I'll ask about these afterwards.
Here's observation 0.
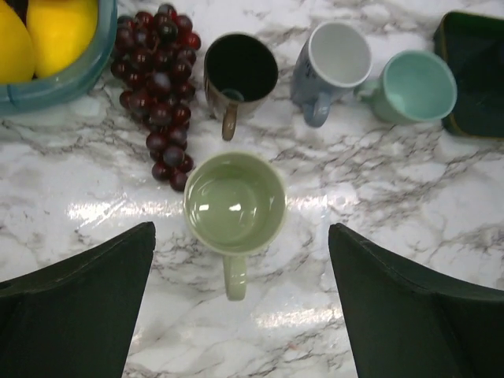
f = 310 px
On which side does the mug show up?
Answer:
Right
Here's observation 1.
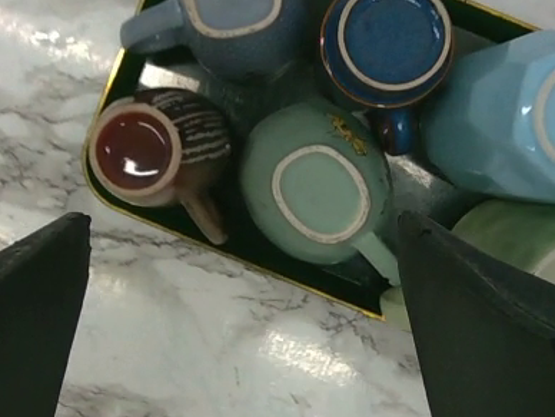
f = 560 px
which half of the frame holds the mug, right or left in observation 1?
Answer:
Left
